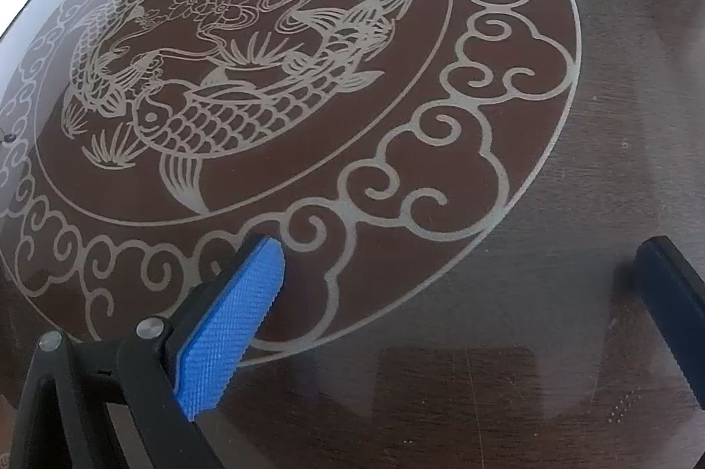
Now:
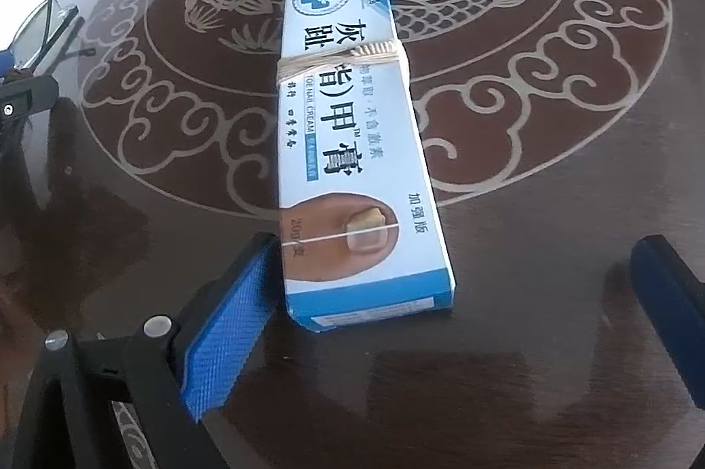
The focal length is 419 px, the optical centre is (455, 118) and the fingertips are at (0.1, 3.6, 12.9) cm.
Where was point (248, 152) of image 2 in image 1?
[98, 285]
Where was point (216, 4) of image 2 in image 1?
[85, 102]
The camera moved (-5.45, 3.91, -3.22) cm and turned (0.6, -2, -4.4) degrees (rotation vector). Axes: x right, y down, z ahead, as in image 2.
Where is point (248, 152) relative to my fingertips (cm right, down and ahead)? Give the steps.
Same point in image 1: (98, 285)
Lens distortion: too large to triangulate
Estimated depth ~ 13.5 cm
Right of the camera ~ -7.3 cm
Down from the camera ~ 1.2 cm
From the fingertips = (right, down, depth) - fingertips = (-7.3, 1.2, 13.5) - (0.1, 3.6, 12.9) = (-7.4, -2.4, 0.6) cm
Is that point where the fingertips would close? no
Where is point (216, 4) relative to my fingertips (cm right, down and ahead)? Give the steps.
Same point in image 1: (85, 102)
Lens distortion: too large to triangulate
Estimated depth ~ 18.8 cm
Right of the camera ~ -12.5 cm
Down from the camera ~ -6.0 cm
From the fingertips = (right, down, depth) - fingertips = (-12.5, -6.0, 18.8) - (0.1, 3.6, 12.9) = (-12.6, -9.6, 5.9) cm
Is that point where the fingertips would close? no
